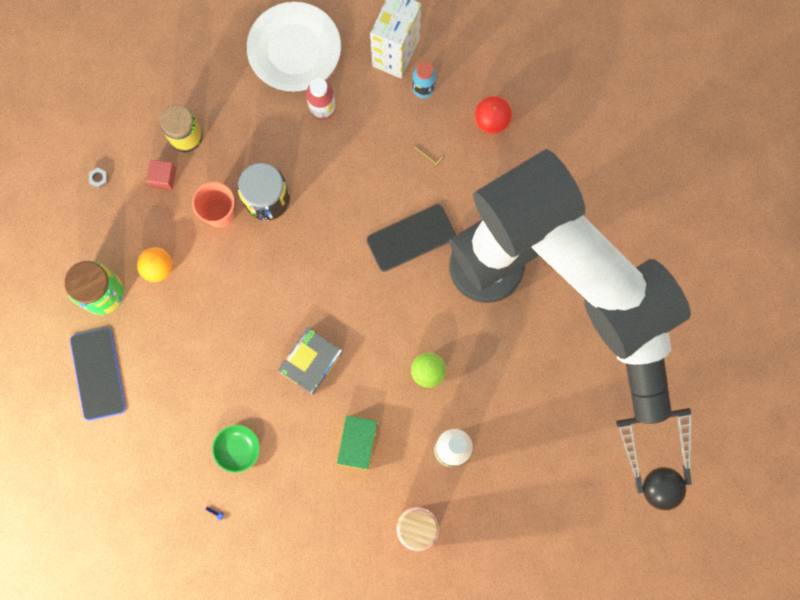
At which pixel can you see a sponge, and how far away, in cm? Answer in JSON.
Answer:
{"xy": [357, 442], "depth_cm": 204.3}

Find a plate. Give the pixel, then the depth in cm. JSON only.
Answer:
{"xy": [293, 46], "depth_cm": 219.9}

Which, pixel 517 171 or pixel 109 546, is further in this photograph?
pixel 109 546

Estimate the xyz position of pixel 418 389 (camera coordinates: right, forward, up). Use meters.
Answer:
(0.034, 2.096, -0.162)

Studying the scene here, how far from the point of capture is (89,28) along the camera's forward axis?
7.248 feet

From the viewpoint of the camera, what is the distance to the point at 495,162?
216.6cm

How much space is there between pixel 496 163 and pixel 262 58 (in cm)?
48.6

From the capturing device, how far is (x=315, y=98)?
2.086 metres

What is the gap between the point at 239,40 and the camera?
2.205m

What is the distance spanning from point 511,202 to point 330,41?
2.682 ft

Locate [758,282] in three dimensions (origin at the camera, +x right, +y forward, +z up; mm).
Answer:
(661, 2128, 32)

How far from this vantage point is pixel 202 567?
80.46 inches

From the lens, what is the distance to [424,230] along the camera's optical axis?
2136mm

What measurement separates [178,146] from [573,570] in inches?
41.28

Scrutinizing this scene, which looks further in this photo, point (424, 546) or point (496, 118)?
point (496, 118)

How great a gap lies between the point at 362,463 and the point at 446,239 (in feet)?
1.440

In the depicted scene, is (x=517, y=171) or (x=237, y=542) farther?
(x=237, y=542)

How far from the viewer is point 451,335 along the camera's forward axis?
211.2 centimetres

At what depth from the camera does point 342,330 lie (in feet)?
6.934
